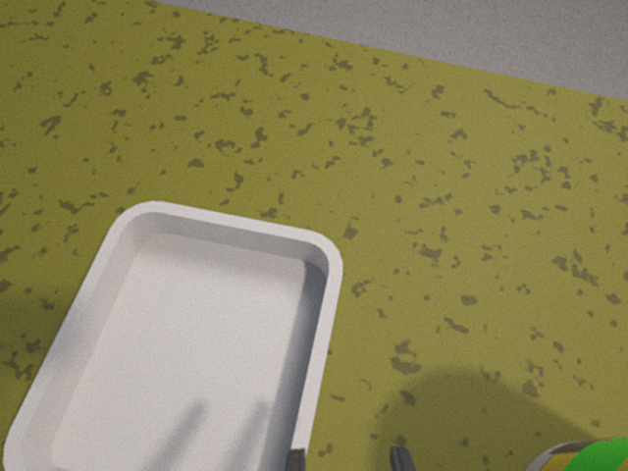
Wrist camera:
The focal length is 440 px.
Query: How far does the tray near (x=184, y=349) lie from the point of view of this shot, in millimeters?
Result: ~197 millimeters.
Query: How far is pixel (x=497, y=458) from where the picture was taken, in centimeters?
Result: ~18.1 centimeters.
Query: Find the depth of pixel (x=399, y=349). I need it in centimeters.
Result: ~20.2 centimeters.
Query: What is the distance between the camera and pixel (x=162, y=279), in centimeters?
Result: ~21.3 centimeters.
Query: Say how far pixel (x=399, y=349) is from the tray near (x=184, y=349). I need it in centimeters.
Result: ~9.8 centimeters.
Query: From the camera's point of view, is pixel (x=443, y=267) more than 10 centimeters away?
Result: Yes.
